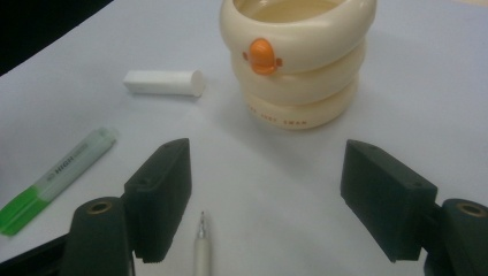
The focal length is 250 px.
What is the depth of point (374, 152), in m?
0.087
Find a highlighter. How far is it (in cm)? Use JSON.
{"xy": [58, 177], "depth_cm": 23.2}
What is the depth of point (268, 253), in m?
0.172
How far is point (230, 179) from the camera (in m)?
0.207
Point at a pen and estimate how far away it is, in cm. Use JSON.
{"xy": [203, 251], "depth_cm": 18.0}
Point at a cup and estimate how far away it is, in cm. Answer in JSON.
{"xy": [298, 63], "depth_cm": 15.0}
